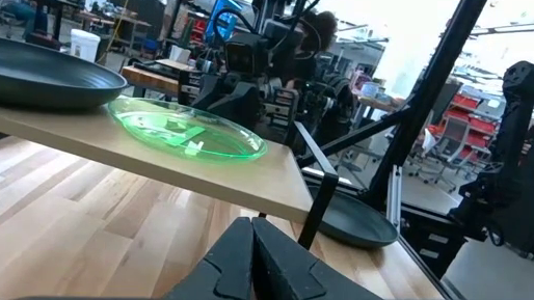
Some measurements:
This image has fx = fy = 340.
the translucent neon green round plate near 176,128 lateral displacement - 58 mm left
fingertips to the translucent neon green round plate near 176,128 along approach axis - 229 mm
